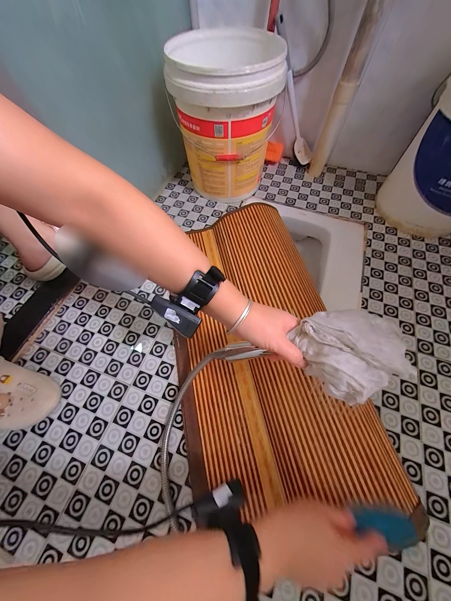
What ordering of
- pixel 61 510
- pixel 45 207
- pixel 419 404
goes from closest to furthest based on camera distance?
pixel 45 207 → pixel 61 510 → pixel 419 404

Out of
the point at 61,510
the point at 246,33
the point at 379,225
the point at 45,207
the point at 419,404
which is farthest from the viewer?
the point at 379,225

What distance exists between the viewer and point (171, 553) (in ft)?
0.618

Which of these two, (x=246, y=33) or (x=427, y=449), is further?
(x=246, y=33)

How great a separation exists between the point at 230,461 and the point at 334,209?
2.540ft

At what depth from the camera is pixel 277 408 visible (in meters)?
0.394

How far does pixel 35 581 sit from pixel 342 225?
2.772 ft

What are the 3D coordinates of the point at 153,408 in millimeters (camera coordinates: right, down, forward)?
(-155, 233, 426)

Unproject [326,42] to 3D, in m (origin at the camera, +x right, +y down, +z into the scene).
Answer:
(0.245, -0.627, 0.484)

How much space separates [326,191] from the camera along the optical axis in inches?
28.03

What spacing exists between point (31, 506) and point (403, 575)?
635mm

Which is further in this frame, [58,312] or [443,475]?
[58,312]

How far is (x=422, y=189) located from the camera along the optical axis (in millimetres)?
525

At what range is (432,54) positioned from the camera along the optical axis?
554mm

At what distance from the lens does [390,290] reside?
54.2 centimetres

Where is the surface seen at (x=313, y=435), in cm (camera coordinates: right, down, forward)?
(15.8, 24.3, 35.8)

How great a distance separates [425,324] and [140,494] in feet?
2.396

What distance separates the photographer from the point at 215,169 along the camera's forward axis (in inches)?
23.26

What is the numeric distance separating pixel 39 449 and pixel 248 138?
2.795 ft

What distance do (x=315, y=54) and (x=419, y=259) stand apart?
62.7 centimetres

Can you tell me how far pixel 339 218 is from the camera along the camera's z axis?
0.661 m

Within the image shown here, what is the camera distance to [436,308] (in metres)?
0.513

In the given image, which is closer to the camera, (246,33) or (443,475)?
(443,475)
